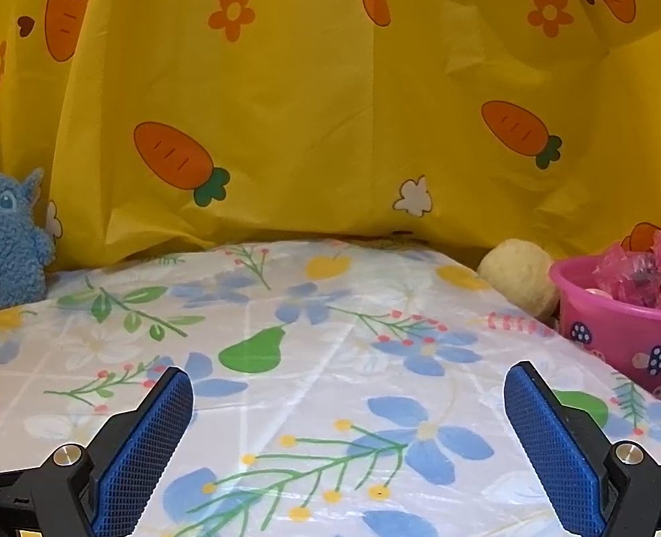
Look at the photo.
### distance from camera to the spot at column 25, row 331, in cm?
36.7 cm

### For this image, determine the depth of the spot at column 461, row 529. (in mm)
196 mm

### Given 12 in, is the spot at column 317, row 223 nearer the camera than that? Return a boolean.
False

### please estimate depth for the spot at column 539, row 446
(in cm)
8.4 cm

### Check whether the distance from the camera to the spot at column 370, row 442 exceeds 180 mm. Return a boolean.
True

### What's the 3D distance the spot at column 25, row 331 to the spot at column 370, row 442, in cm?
39.1 cm

